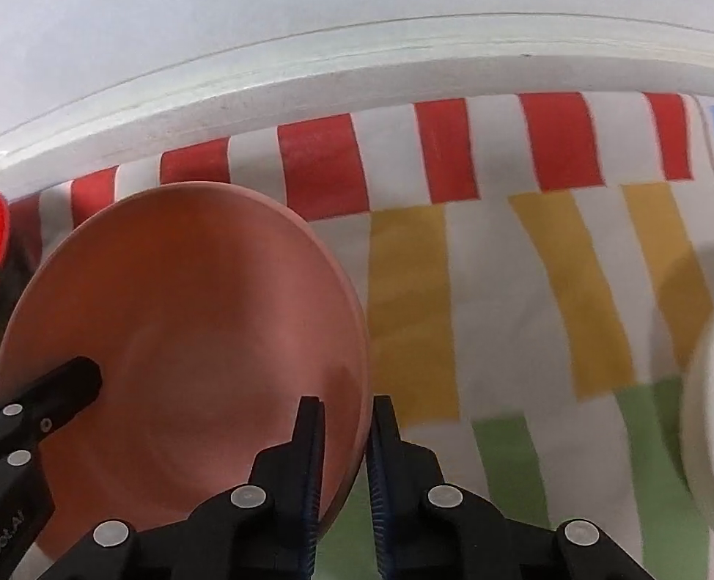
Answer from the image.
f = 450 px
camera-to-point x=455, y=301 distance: 18.7 cm
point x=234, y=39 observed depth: 20.0 cm
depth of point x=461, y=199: 20.9 cm
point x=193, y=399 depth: 13.8 cm
